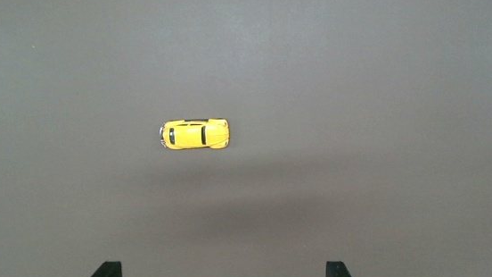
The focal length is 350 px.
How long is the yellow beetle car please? I'd put the yellow beetle car at 10.8 cm.
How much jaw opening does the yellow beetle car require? About 4.3 cm, judging by the image.
